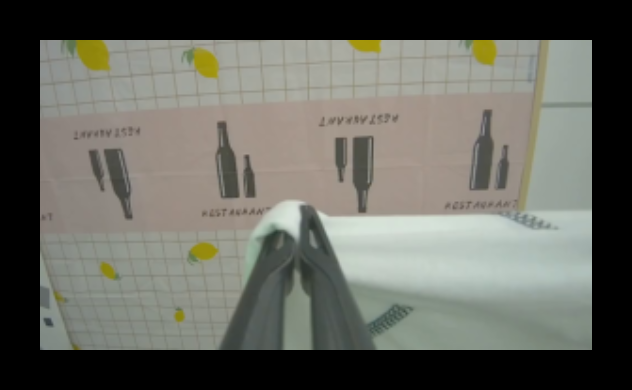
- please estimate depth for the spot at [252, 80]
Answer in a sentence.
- By my estimate, the spot at [252, 80] is 600 millimeters from the camera.
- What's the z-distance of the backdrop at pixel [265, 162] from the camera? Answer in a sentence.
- Seen from the camera, the backdrop at pixel [265, 162] lies at a depth of 649 millimeters.
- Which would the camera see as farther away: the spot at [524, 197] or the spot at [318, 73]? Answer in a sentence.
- Between the spot at [524, 197] and the spot at [318, 73], the greater distance from the camera belongs to the spot at [524, 197].
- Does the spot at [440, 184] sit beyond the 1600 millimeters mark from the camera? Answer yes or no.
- No
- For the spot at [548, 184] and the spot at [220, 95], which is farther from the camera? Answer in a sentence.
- Of the spot at [548, 184] and the spot at [220, 95], the one sitting further away is the spot at [548, 184].
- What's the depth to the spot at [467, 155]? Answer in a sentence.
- In this image, the depth of the spot at [467, 155] is roughly 675 millimeters.
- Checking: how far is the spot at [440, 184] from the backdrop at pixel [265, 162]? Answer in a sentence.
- The spot at [440, 184] and the backdrop at pixel [265, 162] sit about 424 millimeters from each other.
